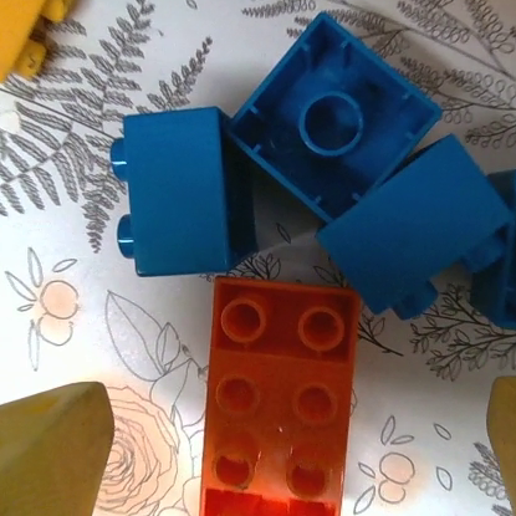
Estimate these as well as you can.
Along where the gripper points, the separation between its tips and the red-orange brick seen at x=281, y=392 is 0.008 m.
